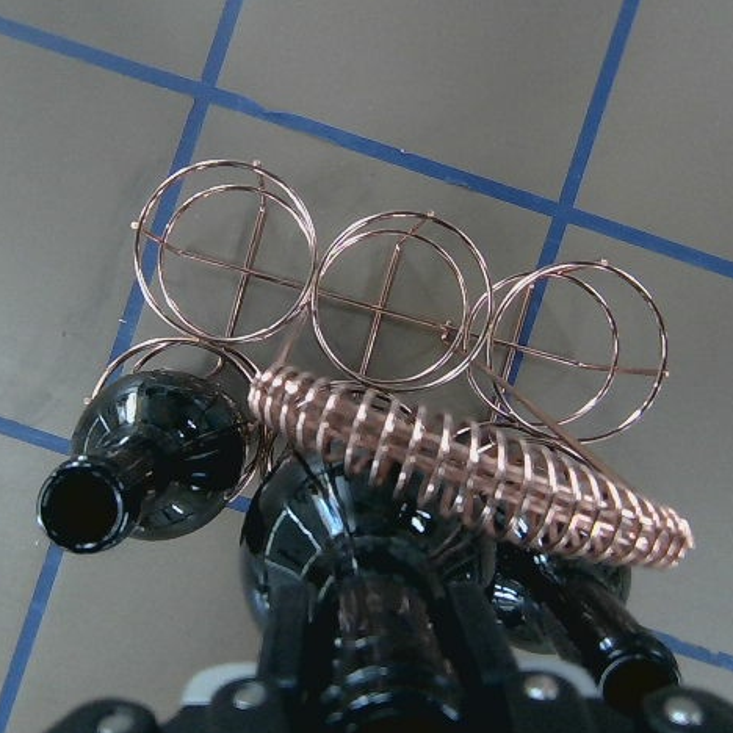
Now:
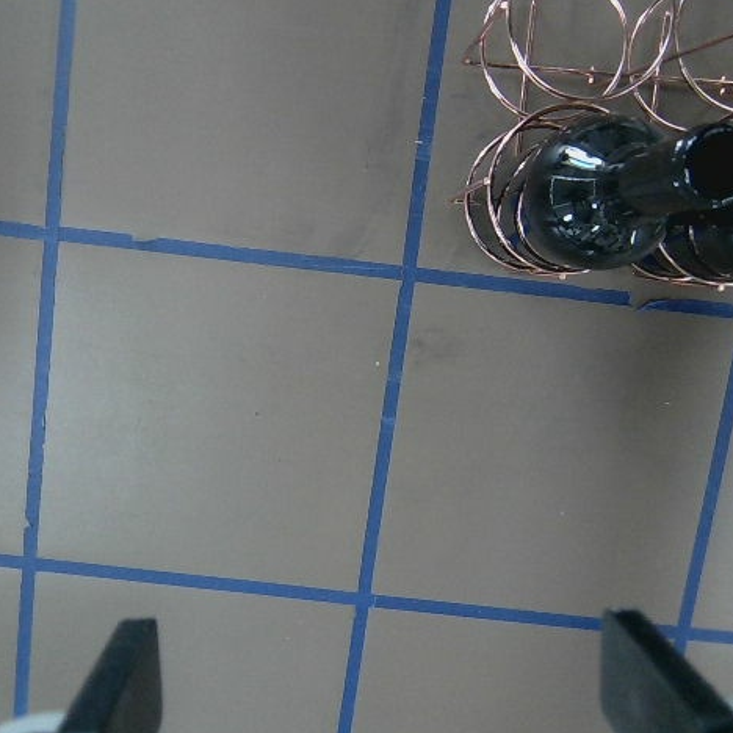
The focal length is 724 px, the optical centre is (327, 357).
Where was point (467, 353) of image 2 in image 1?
[135, 550]
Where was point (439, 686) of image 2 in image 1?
out of view
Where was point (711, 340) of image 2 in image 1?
hidden
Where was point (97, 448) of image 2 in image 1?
out of view
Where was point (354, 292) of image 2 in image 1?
[27, 460]
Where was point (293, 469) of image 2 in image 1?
out of view
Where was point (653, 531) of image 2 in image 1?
out of view
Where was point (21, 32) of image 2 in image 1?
out of view
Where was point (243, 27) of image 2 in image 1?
out of view
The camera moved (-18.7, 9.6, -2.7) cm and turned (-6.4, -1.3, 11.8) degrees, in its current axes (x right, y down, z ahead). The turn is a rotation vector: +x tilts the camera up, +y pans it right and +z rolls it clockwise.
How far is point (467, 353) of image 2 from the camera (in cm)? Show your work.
Match in image 1: (135, 550)
Lens distortion: small
Without the rotation = (135, 550) rotated by (6.4, 1.3, -11.8) degrees = (191, 497)
Shift in x = 191 - 467 = -276 px
Pixels from centre = 191 - 327 = -136 px
Depth = (focal length * move right - pixels from centre * move ahead) / shift = (724 * (-18.7) - (-136) * (-2.7)) / (-276) = (-13538.8 - 367.2) / (-276) = -13906 / (-276) = 50.4 cm
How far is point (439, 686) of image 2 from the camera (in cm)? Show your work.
Match in image 1: out of view, so can't triangulate
Depth by eye ≈ 54.1 cm
